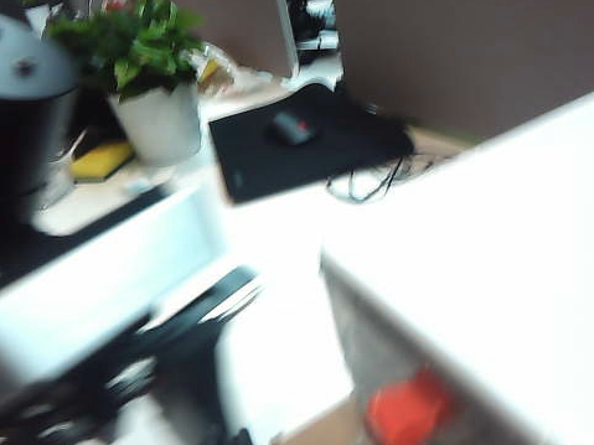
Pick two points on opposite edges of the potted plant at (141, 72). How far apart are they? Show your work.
Actual span ≈ 17.5 cm
Edge pixels: (108, 98), (192, 35)
Span in the image = √((192 − 108)² + (98 − 35)²) = 105 px
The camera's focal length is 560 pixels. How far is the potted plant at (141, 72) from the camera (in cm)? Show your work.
Depth = focal length × actual span / span in the image = 560 × 17.5 / 105 = 93.3 cm
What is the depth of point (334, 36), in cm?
148.2
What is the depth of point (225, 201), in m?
0.83
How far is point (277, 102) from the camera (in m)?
1.07
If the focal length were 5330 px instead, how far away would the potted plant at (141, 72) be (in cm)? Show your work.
Depth = focal length × actual span / span in the image = 5330 × 17.5 / 105 = 888.3 cm
